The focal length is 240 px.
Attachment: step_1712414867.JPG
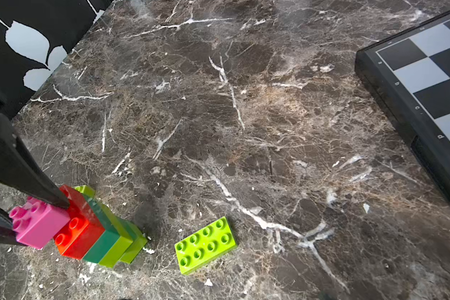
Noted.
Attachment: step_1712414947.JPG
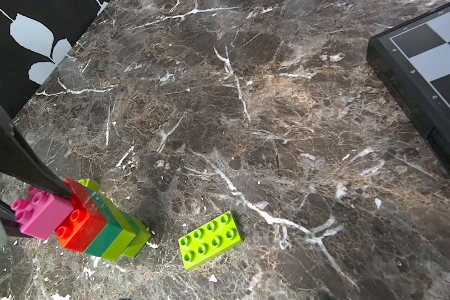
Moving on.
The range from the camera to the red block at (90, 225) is 20.2 cm.
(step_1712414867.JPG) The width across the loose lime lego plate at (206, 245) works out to 3.3 cm.
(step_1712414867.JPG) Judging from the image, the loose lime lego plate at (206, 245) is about 6.3 cm long.
